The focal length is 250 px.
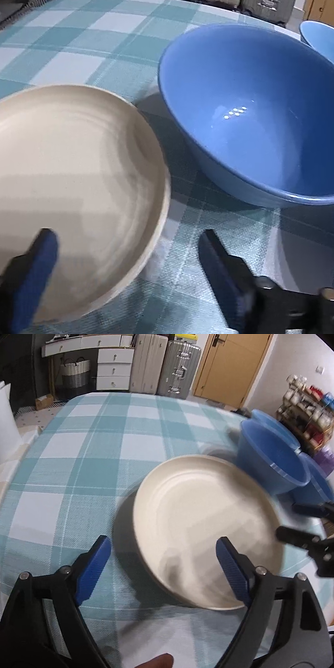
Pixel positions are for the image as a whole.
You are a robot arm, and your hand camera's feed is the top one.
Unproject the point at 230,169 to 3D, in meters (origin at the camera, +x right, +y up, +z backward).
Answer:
(0.033, -0.001, -0.123)

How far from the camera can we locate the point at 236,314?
0.232ft

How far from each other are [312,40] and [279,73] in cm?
12.0

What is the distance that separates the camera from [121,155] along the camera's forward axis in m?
0.216

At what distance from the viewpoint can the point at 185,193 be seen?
0.213 metres

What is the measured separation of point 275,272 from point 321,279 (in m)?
0.054

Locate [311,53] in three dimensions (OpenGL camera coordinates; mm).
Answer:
(150, 113, -198)

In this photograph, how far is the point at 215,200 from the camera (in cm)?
21.2

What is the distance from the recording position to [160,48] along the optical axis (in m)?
0.334

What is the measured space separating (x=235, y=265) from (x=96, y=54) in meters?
0.333

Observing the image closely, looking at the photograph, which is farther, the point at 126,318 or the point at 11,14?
the point at 11,14

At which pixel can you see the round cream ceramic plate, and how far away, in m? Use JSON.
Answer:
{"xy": [51, 192], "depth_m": 0.195}

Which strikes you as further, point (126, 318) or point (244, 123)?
point (244, 123)

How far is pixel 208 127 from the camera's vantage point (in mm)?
226

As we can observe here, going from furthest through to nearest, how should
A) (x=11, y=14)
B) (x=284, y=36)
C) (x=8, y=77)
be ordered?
1. (x=11, y=14)
2. (x=8, y=77)
3. (x=284, y=36)

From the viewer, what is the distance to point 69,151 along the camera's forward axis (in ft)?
0.712

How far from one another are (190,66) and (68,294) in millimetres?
201

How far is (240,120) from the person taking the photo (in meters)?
0.241
